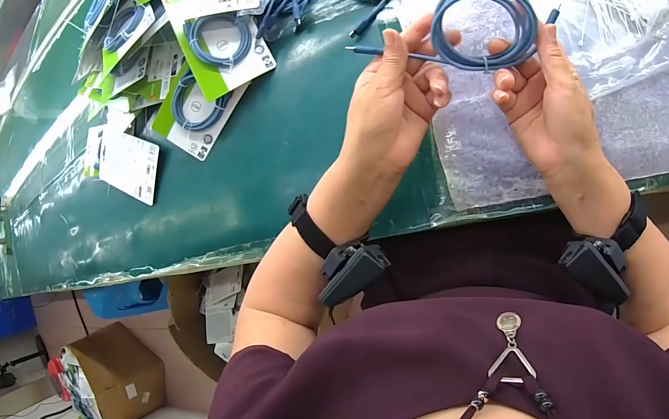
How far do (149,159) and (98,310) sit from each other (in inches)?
35.35

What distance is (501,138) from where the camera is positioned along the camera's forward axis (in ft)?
1.069

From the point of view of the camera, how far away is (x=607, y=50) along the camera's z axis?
262 millimetres

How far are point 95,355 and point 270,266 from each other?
1.685 meters

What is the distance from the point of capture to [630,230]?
0.716 ft

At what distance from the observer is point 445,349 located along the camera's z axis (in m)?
0.206

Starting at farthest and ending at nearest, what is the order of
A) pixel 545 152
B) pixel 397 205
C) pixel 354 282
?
pixel 397 205 → pixel 354 282 → pixel 545 152

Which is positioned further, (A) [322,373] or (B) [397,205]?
(B) [397,205]

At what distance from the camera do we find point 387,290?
15.63 inches

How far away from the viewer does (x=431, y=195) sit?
360 mm

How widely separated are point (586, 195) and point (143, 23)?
534mm

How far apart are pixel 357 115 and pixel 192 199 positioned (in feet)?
1.082

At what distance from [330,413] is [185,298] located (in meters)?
1.005

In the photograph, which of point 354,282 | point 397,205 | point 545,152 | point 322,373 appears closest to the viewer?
point 322,373

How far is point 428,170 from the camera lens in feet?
1.183

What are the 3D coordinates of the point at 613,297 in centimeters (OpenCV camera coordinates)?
(23.0, 7.3, 22.7)

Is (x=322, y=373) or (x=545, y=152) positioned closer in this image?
(x=322, y=373)

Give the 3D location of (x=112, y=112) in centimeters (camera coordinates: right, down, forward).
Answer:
(-42.2, -17.8, 55.8)

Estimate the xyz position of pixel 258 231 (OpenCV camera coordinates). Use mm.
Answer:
(-99, 27, 460)

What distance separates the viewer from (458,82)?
34.3 cm

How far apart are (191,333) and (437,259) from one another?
957 mm

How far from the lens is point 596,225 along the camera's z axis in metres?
0.239

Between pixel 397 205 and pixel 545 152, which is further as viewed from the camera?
pixel 397 205
